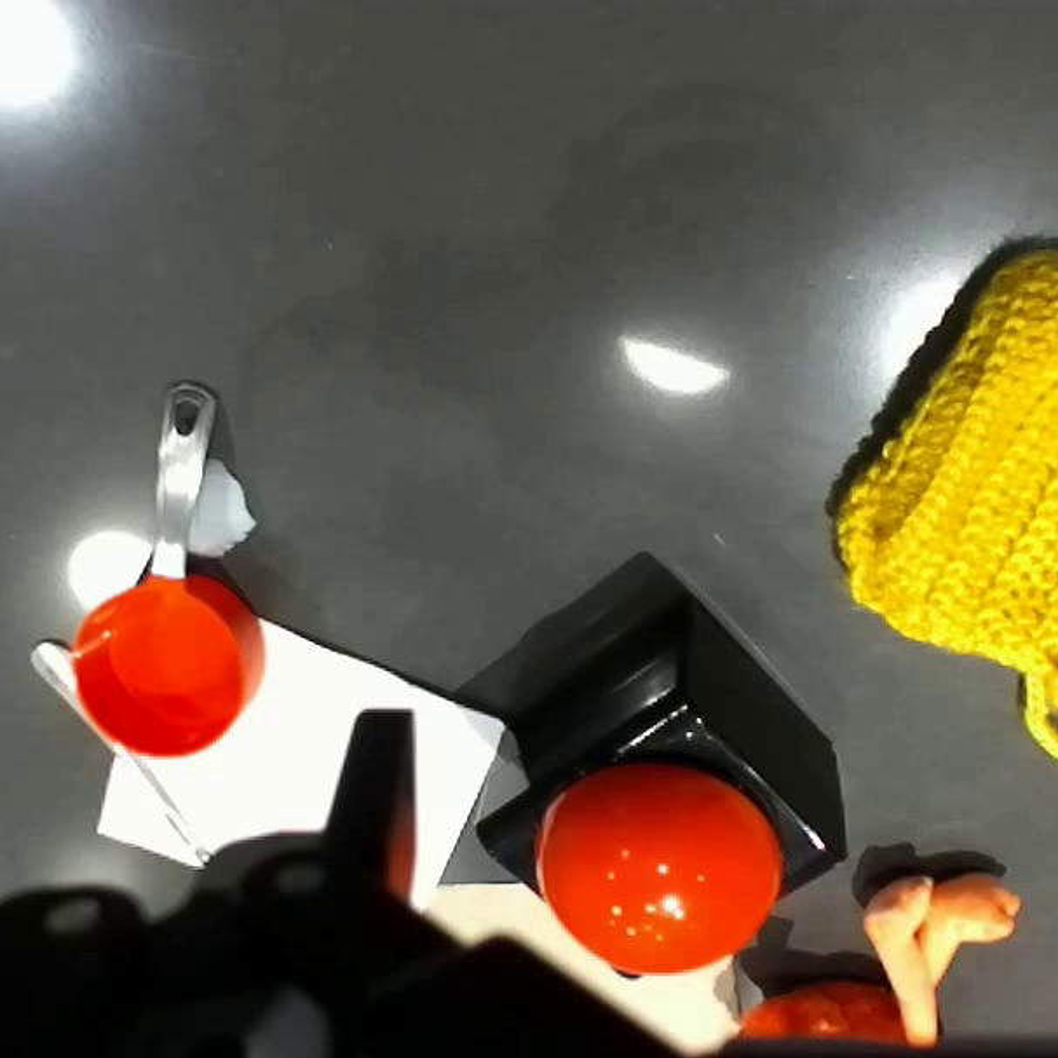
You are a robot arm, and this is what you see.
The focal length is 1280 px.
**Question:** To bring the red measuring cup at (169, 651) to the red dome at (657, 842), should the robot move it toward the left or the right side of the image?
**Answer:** right

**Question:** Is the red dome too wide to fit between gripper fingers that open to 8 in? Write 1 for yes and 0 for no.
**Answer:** 0

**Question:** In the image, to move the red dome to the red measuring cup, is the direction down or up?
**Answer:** up

